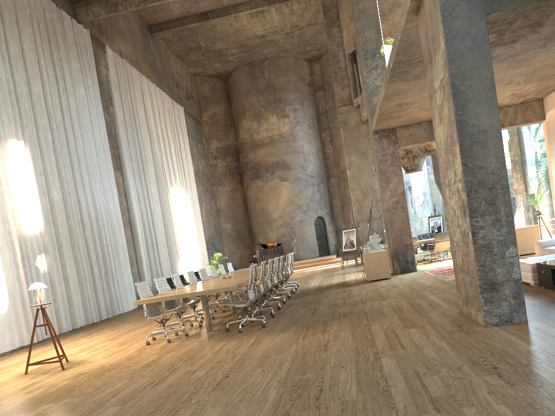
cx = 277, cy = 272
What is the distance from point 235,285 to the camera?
23.7 ft

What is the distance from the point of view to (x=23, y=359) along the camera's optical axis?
832 cm

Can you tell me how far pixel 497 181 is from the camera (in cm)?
506

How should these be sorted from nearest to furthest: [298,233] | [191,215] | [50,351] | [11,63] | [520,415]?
1. [520,415]
2. [50,351]
3. [11,63]
4. [191,215]
5. [298,233]

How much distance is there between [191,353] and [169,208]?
533 inches

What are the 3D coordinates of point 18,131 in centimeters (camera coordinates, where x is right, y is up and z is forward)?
(-569, 308, 1045)

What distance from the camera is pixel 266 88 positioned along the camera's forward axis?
2615cm

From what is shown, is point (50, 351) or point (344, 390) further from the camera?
point (50, 351)

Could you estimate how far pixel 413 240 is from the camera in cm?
1471

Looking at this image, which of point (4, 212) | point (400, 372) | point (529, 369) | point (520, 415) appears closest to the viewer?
point (520, 415)

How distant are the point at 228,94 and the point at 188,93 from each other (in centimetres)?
380

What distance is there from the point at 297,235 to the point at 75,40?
15303 millimetres

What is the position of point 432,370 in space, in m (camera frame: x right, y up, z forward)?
(1.29, -0.82, 3.97)

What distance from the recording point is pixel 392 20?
15.2m

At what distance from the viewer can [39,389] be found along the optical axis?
5.69 m

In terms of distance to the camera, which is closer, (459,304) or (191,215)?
(459,304)

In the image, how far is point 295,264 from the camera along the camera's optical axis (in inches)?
963

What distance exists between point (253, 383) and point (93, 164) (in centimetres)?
1113

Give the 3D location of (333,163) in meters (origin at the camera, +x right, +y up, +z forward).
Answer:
(3.25, 6.39, 27.89)

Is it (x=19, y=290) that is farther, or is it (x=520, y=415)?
(x=19, y=290)

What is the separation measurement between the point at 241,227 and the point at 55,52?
1634cm

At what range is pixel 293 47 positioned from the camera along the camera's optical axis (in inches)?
994

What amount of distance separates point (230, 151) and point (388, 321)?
23.2m
